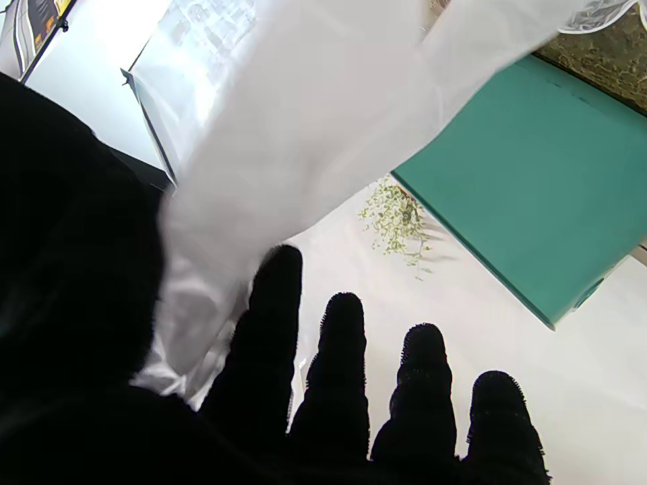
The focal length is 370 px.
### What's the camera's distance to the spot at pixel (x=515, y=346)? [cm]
58.4 centimetres or so.

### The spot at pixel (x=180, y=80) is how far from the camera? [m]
2.512 metres or so.

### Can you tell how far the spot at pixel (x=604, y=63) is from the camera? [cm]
Around 25.1 centimetres.

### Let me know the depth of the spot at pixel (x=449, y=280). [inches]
Somewhere near 26.4 inches.

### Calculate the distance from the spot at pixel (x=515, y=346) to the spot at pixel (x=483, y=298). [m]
They're about 0.088 metres apart.

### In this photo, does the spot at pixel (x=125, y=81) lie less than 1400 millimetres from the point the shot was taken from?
No.

